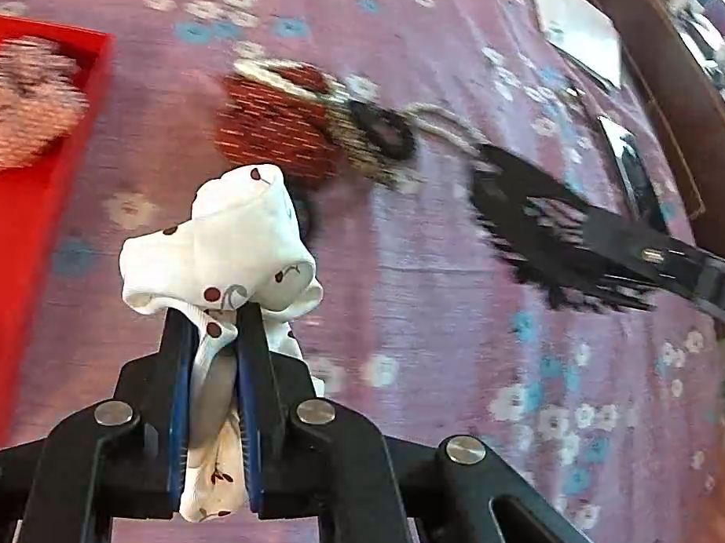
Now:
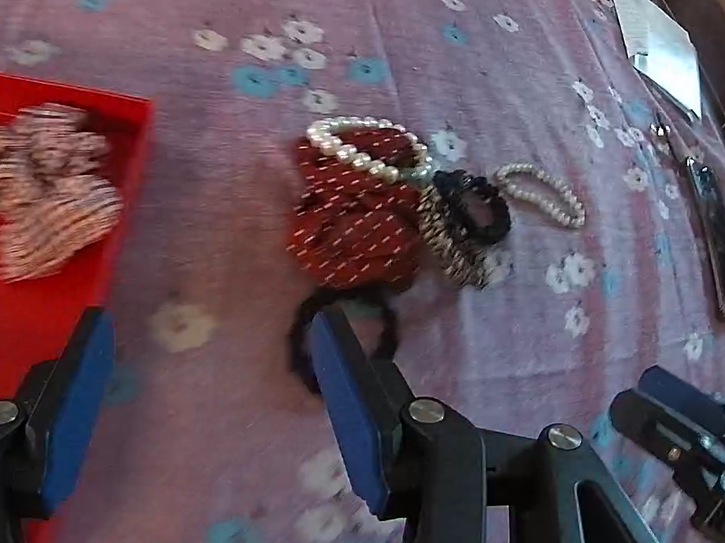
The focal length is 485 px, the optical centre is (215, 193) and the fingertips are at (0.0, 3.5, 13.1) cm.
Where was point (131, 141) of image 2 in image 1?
[93, 68]
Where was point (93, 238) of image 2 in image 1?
[63, 129]
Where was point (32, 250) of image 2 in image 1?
[11, 138]
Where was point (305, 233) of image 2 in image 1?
[233, 132]
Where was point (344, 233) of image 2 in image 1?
[266, 133]
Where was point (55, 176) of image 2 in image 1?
[33, 85]
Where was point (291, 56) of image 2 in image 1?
[226, 16]
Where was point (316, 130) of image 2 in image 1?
[243, 64]
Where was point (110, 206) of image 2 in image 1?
[78, 104]
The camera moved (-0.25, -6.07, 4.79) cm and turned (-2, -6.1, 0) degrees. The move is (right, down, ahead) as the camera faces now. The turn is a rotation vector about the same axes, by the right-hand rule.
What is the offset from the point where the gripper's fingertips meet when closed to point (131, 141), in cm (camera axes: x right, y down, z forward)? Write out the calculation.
In image 1: (93, 68)
Lens distortion: too large to triangulate
Depth ~ 24.1 cm
Right of the camera = (x - centre x) * depth / focal length = (131 - 215) * 24.1 / 485 = -4.2 cm
Down from the camera = (y - centre y) * depth / focal length = (141 - 193) * 24.1 / 485 = -2.6 cm
Offset = (right, down, depth) - fingertips = (-4.2, -2.6, 24.1) - (0.0, 3.5, 13.1) = (-4.2, -6.1, 11.0) cm
Between the fingers? no
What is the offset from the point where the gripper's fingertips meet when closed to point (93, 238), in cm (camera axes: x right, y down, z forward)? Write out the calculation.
In image 1: (63, 129)
Lens distortion: small
Without the rotation = (63, 129) rotated by (2, 6.1, 0) degrees = (117, 114)
Parallax in y = 114 - 238 = -124 px
Pixels from centre = 114 - 193 = -79 px
Depth = (focal length * move down - pixels from centre * move ahead) / parallax = (485 * (-6.07) - (-79) * 4.79) / (-124) = (-2943.95 - (-378.41)) / (-124) = -2565.54 / (-124) = 20.7 cm
Right of the camera = (x - centre x) * depth / focal length = (93 - 215) * 20.7 / 485 = -5.2 cm
Down from the camera = (y - centre y) * depth / focal length = (238 - 193) * 20.7 / 485 = 1.9 cm
Offset = (right, down, depth) - fingertips = (-5.2, 1.9, 20.7) - (0.0, 3.5, 13.1) = (-5.2, -1.6, 7.6) cm
Between the fingers? no
